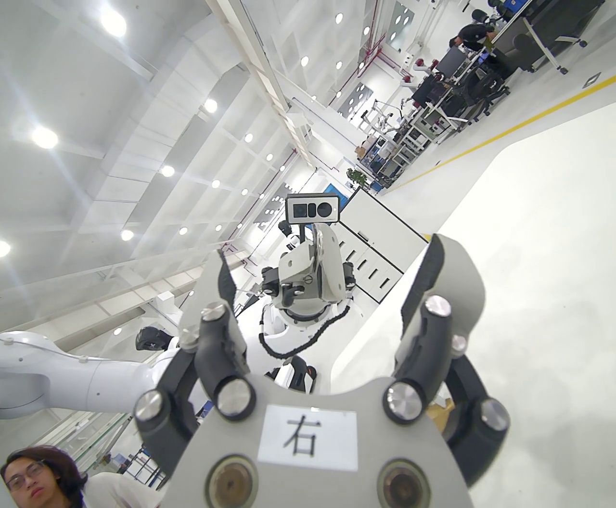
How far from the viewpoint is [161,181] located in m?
3.715

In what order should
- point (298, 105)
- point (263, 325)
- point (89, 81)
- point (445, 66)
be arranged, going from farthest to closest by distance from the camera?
point (298, 105), point (445, 66), point (89, 81), point (263, 325)

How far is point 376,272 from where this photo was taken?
2.197m

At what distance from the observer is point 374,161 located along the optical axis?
5505 millimetres

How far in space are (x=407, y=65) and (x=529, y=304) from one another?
700.7 cm

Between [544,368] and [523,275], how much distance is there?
0.342 ft

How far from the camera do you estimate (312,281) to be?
21.5 centimetres

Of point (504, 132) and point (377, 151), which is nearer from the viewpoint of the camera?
point (504, 132)

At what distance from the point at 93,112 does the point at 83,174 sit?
0.774 metres

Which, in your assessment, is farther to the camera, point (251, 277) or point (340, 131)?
point (251, 277)

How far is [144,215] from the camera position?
3.860 metres

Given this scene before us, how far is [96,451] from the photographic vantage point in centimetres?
362.4

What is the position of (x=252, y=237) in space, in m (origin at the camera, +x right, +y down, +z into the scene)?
(-1.476, -0.150, 6.228)

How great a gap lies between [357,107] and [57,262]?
22.031ft

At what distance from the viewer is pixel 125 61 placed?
223.8 centimetres

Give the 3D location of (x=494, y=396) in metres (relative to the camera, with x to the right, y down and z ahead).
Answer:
(0.158, 0.130, 0.183)

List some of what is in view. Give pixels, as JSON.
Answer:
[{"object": "lock", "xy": [435, 414]}]

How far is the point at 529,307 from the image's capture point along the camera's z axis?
20.5cm
